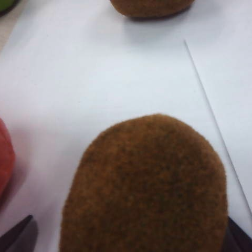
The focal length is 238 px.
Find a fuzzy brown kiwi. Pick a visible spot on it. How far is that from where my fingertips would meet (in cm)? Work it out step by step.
Where the fingertips would meet: pixel (128, 218), depth ~ 9.6 cm
Fuzzy brown kiwi: pixel (147, 189), depth ~ 7.2 cm
Ahead = object depth - fingertip depth = 7.2 - 9.6 = -2.4 cm
Right of the fingertips ~ 0.8 cm
Down from the fingertips ~ -1.8 cm
Straight-line distance = sqrt(ahead**2 + right**2 + down**2) = sqrt((-2.4)**2 + 0.8**2 + (-1.8)**2) = 3.1 cm
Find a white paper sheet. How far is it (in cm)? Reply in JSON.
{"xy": [110, 78], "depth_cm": 16.5}
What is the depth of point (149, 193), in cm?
7.1
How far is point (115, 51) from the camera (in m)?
0.179
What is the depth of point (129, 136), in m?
0.084
